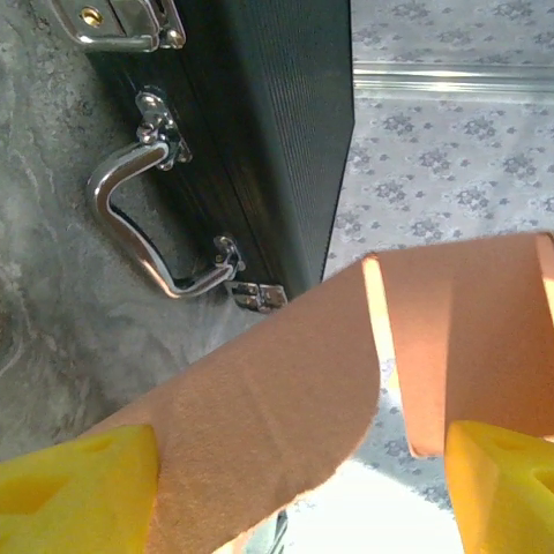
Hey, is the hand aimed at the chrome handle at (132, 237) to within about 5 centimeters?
No

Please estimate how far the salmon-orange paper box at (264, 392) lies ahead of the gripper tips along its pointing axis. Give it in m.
Approximately 0.008 meters

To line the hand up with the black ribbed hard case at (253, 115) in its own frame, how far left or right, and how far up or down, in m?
0.017 meters left, 0.053 meters up

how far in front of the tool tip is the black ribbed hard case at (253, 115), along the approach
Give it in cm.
Approximately 11.0 centimeters

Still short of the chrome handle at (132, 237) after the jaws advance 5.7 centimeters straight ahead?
Yes

